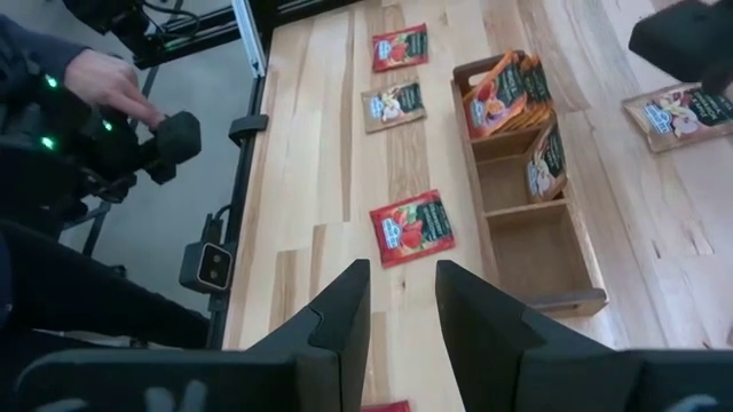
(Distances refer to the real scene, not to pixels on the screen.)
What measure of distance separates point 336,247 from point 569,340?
1.132ft

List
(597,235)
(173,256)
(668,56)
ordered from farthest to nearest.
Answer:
(173,256), (597,235), (668,56)

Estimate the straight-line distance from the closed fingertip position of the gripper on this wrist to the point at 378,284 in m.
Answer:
0.263

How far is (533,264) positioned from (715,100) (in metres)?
0.230

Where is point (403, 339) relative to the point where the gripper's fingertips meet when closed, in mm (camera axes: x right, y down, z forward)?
(22, 100, 227)

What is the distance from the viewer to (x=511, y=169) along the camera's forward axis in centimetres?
36.7

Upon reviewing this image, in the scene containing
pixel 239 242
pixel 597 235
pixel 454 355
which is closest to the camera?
pixel 454 355

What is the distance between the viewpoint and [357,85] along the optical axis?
1.631 ft

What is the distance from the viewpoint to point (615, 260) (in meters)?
0.310

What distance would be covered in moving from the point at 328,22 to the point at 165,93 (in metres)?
2.058

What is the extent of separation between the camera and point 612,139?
0.356m

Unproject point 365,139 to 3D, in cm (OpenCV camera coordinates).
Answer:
(-0.2, -8.4, 45.2)

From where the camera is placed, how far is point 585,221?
0.331m

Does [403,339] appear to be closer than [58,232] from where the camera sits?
Yes

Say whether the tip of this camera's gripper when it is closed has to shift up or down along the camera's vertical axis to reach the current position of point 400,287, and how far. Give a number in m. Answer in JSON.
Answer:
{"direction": "down", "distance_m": 0.058}

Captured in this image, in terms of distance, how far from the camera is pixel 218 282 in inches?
15.62

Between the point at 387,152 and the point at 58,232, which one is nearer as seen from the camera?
the point at 387,152

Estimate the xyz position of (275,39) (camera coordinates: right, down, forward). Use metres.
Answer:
(-0.150, -0.275, 0.602)

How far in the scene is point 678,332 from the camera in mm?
276

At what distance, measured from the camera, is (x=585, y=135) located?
36.6 cm

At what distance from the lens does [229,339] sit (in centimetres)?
39.0

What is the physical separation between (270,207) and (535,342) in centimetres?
41.7

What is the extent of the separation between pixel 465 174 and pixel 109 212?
2.079 metres

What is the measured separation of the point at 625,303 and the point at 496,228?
11.5cm

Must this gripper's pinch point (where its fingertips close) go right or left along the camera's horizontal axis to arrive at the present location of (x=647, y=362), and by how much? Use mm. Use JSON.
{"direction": "right", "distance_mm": 16}

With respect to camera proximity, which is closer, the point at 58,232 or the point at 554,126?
the point at 554,126

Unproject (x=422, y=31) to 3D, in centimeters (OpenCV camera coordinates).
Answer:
(7.4, -23.8, 49.8)
